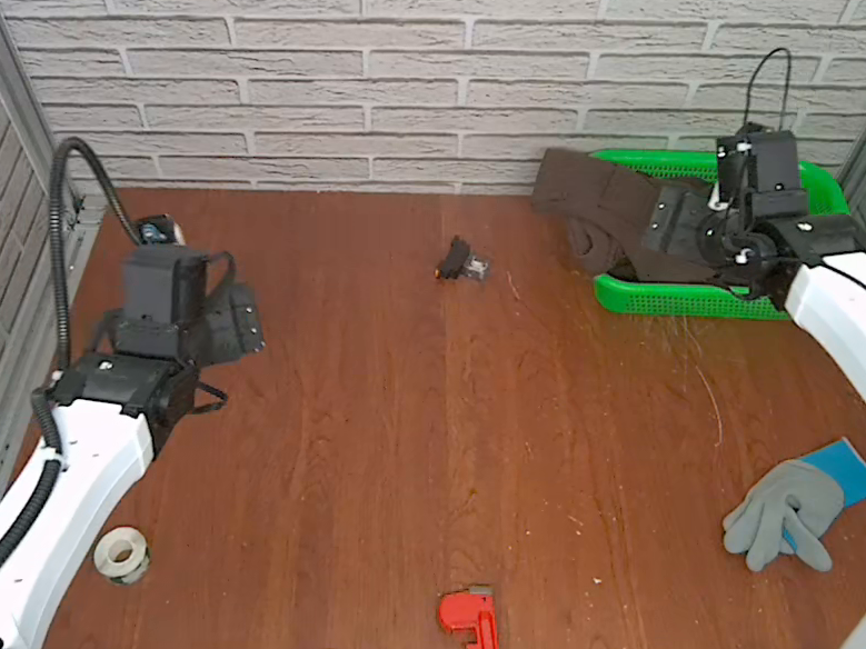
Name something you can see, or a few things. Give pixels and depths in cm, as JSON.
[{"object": "small black metal object", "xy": [458, 262], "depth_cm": 114.7}]
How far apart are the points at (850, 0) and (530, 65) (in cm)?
41.1
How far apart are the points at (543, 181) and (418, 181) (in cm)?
22.3
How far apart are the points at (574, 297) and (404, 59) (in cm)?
40.7
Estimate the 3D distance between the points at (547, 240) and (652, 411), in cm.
31.9
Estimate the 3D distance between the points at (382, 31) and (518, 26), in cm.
17.9
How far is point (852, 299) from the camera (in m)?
0.573
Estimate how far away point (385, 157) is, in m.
1.223
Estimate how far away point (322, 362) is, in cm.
105.6
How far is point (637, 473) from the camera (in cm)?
95.8
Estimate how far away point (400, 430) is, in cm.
99.6
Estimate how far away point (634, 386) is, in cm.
105.1
